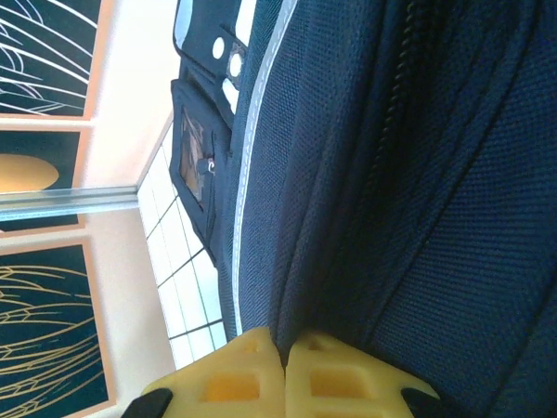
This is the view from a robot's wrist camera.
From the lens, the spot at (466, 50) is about 0.06 m away.
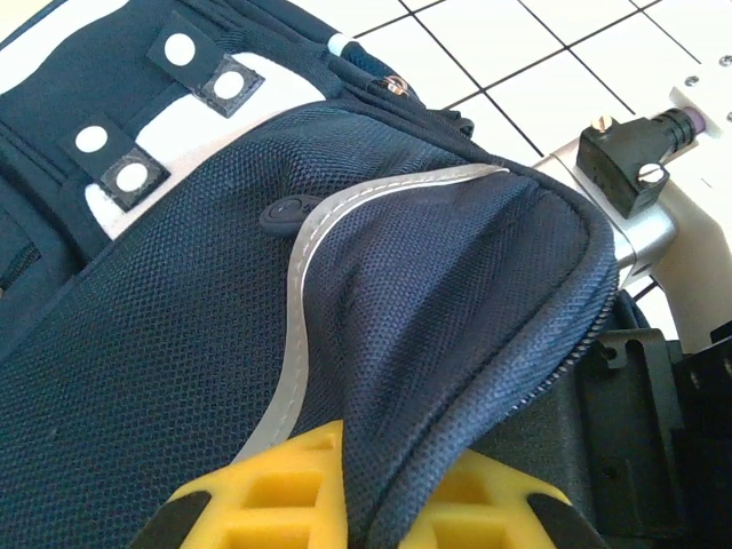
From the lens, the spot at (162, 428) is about 0.13 m away.
